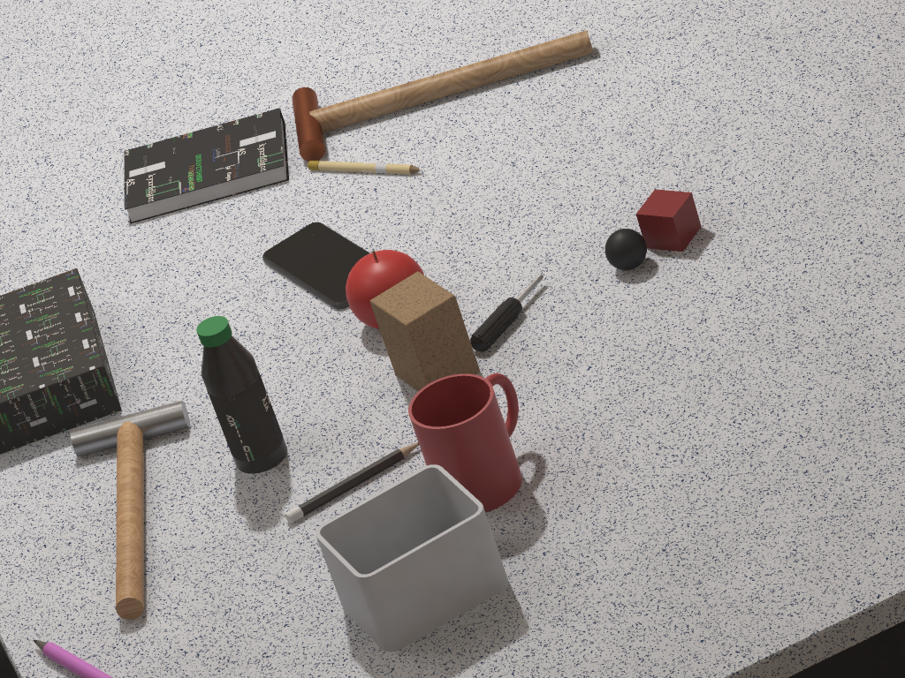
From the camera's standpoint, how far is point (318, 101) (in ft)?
13.244

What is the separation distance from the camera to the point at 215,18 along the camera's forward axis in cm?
424.5

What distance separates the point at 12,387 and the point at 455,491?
56.0cm

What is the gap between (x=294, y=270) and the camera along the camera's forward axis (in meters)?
3.766

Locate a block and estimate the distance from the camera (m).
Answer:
[668,220], 3.606 m

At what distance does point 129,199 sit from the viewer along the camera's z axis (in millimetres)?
3941

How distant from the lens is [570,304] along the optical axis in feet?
11.824

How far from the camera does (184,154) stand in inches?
156.89

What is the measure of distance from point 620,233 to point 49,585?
63.3 cm

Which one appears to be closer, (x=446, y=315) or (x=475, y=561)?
(x=475, y=561)

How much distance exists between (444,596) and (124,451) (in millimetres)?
444

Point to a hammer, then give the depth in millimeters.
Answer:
[130,488], 3510 millimeters

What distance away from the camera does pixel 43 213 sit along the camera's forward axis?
13.133ft

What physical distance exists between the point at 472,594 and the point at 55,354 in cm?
60.4

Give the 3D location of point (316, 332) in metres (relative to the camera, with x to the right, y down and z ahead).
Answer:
(-0.131, -0.006, 3.682)

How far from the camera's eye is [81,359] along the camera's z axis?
11.980ft

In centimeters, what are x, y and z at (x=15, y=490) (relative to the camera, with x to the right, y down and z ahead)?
(-41.3, 14.3, 360.3)

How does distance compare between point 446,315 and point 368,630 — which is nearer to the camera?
point 368,630

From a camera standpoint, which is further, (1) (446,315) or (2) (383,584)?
(1) (446,315)
